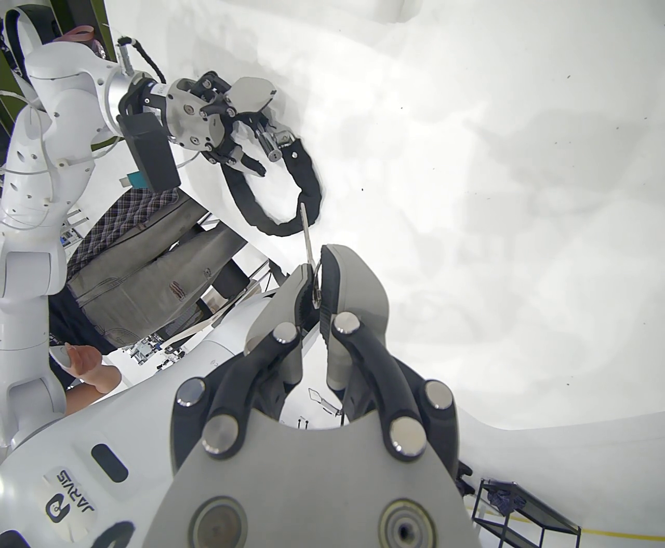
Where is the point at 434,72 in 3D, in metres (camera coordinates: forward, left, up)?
(0.198, -0.094, 0.164)

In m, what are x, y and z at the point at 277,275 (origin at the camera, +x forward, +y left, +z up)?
(1.131, 0.211, -0.043)

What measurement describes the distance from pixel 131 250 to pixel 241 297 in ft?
1.88

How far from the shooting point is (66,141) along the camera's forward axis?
0.26m

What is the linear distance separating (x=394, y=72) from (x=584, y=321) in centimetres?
32.1

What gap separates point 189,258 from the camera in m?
0.85

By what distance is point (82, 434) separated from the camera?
0.35 meters

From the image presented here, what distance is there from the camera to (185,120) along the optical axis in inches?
11.08

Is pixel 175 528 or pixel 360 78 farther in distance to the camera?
pixel 360 78

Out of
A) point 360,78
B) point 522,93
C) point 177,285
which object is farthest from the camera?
point 177,285

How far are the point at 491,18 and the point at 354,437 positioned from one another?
0.875ft

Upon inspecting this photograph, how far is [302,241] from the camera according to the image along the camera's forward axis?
44.6 cm

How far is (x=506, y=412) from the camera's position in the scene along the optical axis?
404 mm

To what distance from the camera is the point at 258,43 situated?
0.871ft

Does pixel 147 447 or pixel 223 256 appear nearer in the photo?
pixel 147 447

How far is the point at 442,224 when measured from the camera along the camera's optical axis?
0.28 m

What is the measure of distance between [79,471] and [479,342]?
1.954 feet
